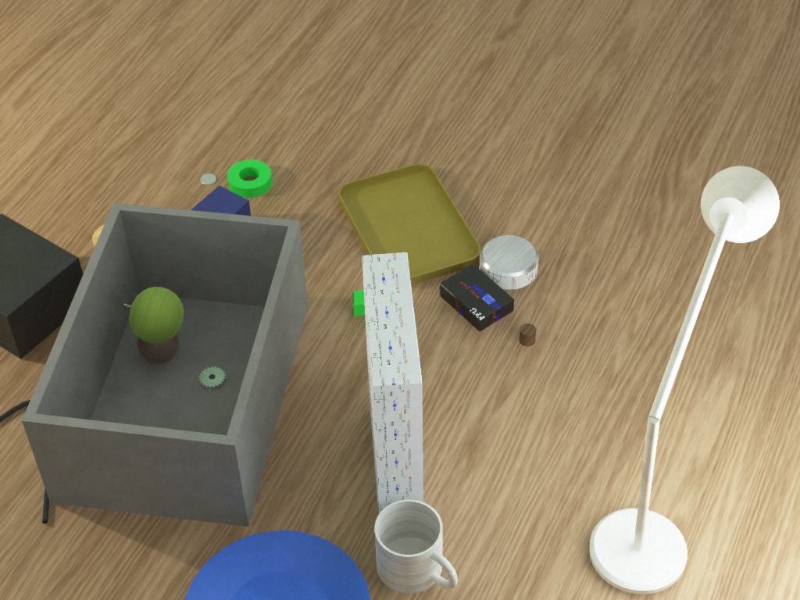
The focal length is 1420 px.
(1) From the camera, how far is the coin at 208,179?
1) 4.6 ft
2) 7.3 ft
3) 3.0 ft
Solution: 2) 7.3 ft
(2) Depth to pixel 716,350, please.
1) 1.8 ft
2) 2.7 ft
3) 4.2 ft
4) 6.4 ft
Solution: 4) 6.4 ft
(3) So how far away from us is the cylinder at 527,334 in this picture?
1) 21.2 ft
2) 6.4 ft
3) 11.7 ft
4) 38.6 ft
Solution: 2) 6.4 ft
